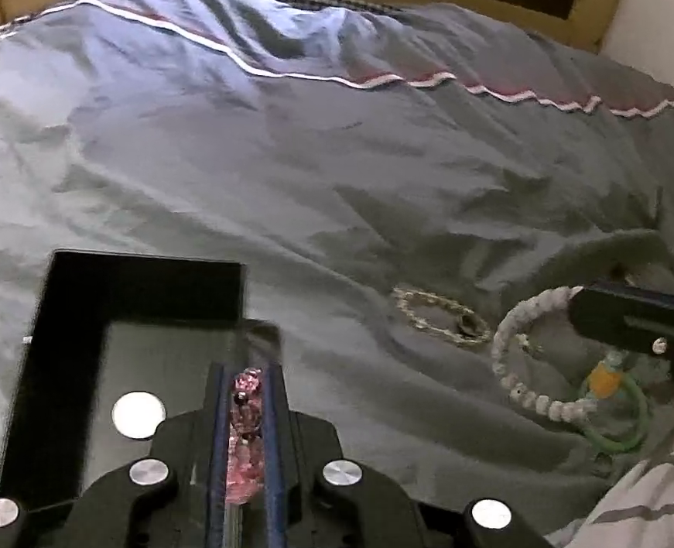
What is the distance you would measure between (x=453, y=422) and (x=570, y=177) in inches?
13.20

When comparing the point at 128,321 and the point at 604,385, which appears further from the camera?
the point at 128,321

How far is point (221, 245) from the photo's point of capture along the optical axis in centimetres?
32.9

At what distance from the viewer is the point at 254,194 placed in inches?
14.90

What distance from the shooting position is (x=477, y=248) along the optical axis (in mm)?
385

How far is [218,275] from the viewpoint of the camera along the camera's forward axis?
0.276m

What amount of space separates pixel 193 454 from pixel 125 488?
0.017 meters

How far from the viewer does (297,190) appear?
39.1cm

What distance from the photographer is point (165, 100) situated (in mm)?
402

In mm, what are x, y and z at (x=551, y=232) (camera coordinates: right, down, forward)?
(202, -37, 414)

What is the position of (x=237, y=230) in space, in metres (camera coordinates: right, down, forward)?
(-0.070, -0.031, 0.332)

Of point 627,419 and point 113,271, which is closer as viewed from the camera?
point 113,271

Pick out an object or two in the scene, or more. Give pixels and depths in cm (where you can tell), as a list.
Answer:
- open black jewelry box (66,348): 25.5 cm
- bed (330,157): 42.6 cm
- grey-white bead bracelet (521,364)

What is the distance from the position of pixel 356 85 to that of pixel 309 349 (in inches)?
13.65

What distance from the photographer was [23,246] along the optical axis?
27.7 cm

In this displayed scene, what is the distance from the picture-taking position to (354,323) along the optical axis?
33.2 cm

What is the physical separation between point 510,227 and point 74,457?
390 millimetres

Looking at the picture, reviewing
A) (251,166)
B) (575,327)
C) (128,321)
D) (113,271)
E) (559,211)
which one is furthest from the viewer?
(559,211)
